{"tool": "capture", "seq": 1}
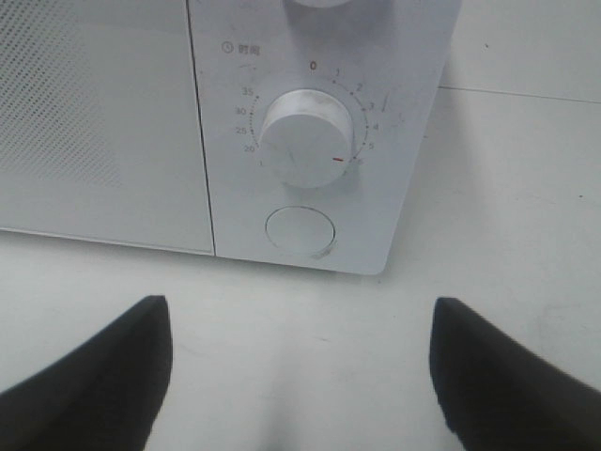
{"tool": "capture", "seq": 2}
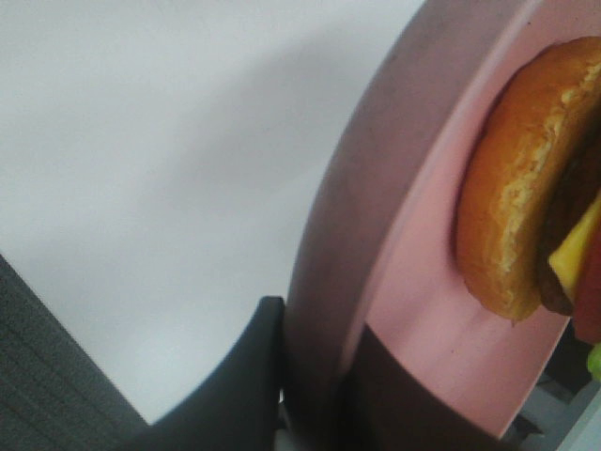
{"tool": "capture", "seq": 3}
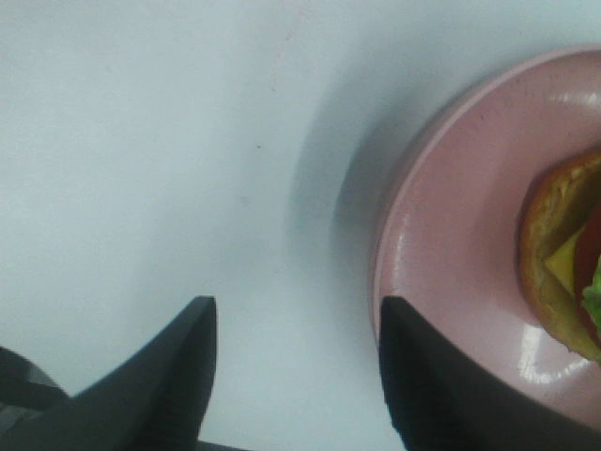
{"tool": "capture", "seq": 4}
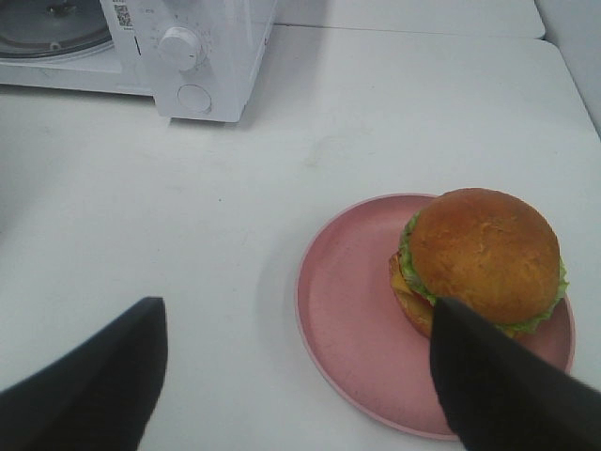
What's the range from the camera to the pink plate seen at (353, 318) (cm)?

38.0 cm.

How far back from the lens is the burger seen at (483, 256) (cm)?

30.7 cm.

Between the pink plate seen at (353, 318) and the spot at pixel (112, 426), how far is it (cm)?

30.8 cm.

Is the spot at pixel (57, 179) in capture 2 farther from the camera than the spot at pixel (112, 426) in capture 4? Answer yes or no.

Yes.

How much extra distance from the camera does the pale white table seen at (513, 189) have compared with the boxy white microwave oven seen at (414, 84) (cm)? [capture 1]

17.4 cm.

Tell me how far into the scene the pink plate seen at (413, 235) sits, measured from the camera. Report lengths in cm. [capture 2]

13.8 cm.

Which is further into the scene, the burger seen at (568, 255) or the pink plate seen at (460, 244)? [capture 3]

The pink plate.

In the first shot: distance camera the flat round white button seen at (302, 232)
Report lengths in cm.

24.0 cm.

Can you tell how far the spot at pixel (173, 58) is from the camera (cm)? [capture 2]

24.9 cm.

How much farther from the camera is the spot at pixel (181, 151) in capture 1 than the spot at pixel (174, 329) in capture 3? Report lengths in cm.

11.8 cm.

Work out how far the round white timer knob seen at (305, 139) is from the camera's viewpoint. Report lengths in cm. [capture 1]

18.0 cm.

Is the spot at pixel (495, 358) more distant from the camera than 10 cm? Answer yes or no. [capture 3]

Yes.

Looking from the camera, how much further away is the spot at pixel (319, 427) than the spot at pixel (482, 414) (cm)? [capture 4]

23.5 cm.

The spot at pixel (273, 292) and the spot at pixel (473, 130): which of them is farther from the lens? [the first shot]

The spot at pixel (473, 130).

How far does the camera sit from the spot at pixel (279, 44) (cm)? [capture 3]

19.7 cm.

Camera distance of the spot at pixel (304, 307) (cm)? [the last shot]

37.7 cm.

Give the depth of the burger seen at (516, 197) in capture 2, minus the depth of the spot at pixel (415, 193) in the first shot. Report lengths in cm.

-21.2 cm.

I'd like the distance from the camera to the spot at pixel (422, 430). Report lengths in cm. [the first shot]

21.6 cm.

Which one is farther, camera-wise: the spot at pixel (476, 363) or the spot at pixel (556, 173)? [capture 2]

The spot at pixel (476, 363).

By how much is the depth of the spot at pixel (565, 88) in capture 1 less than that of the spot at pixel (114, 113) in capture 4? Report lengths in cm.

8.9 cm.

